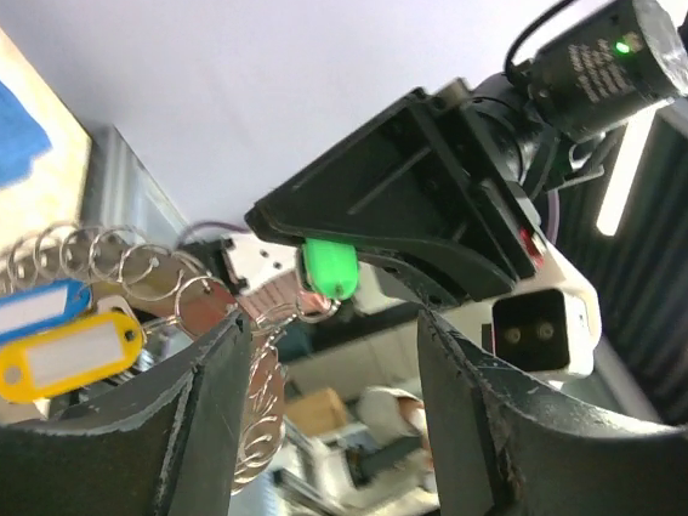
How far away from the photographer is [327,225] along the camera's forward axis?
17.8 centimetres

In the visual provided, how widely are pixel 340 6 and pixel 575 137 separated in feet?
1.640

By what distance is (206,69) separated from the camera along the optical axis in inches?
26.61

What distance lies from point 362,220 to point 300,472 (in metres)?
0.871

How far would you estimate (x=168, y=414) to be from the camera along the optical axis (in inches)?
2.98

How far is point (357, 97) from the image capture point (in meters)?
0.774

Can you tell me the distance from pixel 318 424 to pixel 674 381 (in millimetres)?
2450

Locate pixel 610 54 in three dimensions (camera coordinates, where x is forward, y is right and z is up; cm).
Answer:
(22.8, 12.7, 9.7)

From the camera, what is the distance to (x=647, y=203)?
280.9cm

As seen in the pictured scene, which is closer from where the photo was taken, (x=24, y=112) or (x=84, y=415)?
(x=84, y=415)

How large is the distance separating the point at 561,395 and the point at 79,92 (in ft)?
2.446

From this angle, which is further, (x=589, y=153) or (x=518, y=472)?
(x=589, y=153)

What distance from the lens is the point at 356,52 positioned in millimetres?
713

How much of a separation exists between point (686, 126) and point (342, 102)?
2165 millimetres

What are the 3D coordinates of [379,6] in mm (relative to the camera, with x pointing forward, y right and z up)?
(669, 49, 356)

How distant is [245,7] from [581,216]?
10.586 ft

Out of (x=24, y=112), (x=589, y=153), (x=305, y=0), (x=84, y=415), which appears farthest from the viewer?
(x=305, y=0)

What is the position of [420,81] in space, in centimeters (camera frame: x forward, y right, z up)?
(78.1, 12.5, 28.9)

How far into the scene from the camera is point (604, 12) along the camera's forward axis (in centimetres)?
23.4

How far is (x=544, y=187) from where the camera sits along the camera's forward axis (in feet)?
0.937

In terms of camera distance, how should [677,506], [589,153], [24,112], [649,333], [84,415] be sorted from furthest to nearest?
[649,333] > [24,112] > [589,153] > [84,415] > [677,506]

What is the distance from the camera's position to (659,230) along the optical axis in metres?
2.810

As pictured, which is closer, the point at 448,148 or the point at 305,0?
the point at 448,148
